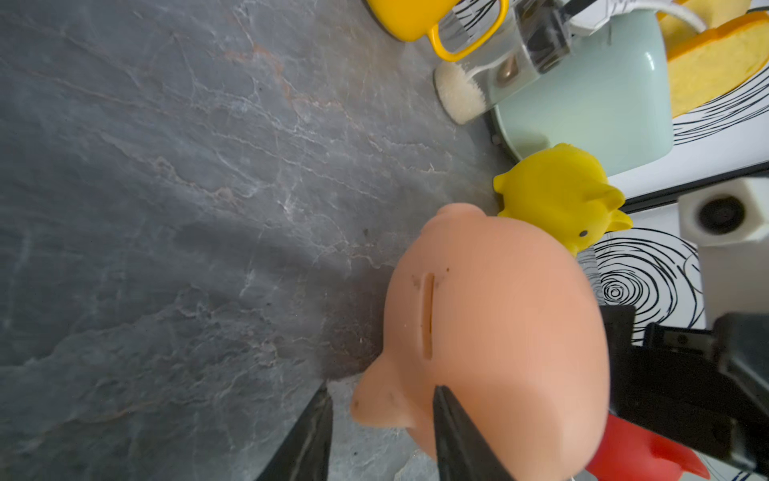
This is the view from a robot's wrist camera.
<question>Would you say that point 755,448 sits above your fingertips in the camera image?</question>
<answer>no</answer>
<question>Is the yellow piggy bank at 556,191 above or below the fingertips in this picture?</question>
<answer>above</answer>
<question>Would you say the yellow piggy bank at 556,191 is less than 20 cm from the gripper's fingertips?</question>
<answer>no</answer>
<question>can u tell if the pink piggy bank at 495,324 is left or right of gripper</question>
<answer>right</answer>
